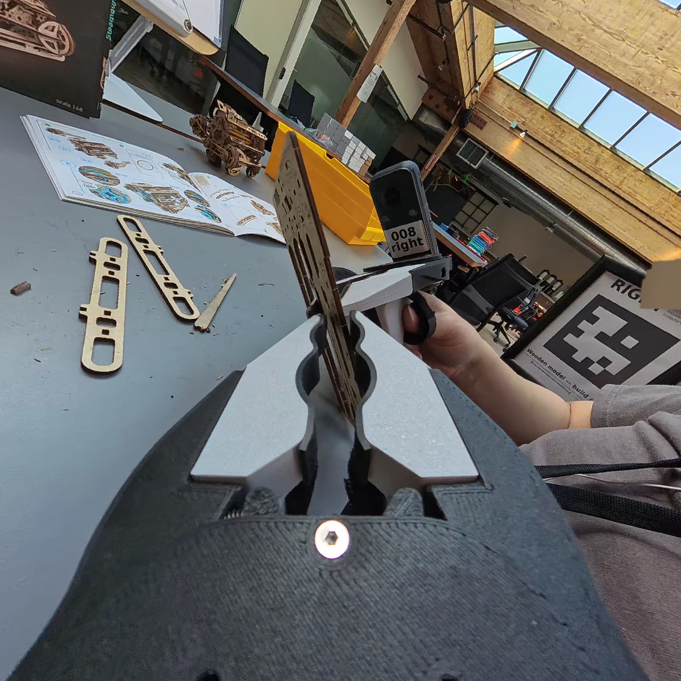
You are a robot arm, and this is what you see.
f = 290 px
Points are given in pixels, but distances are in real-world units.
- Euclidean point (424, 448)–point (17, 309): 207 mm
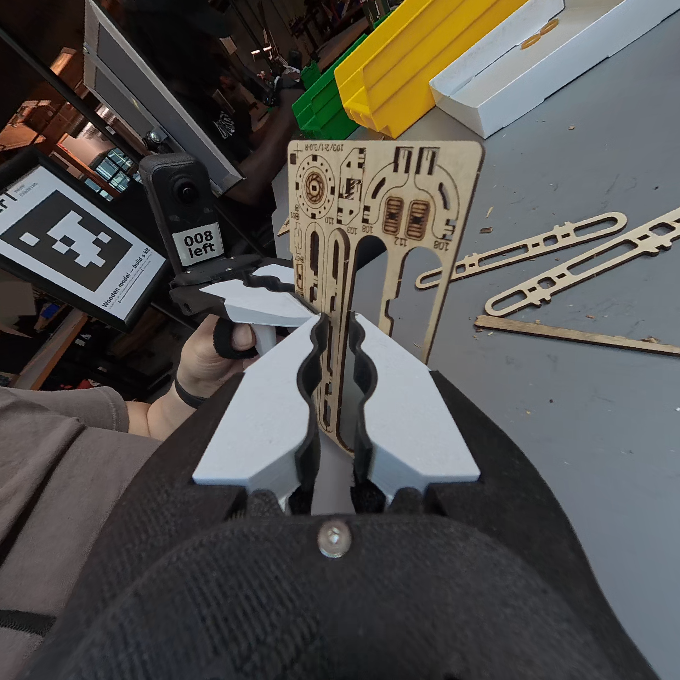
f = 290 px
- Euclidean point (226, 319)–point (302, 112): 811 mm
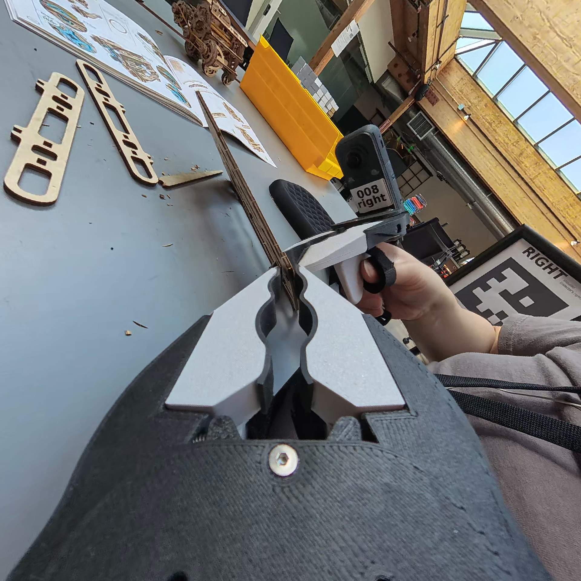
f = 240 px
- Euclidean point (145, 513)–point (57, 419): 61 mm
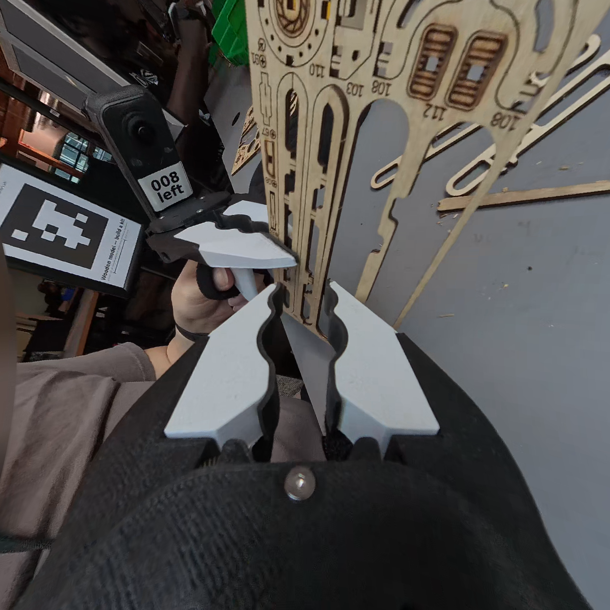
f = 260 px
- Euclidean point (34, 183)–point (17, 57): 227 mm
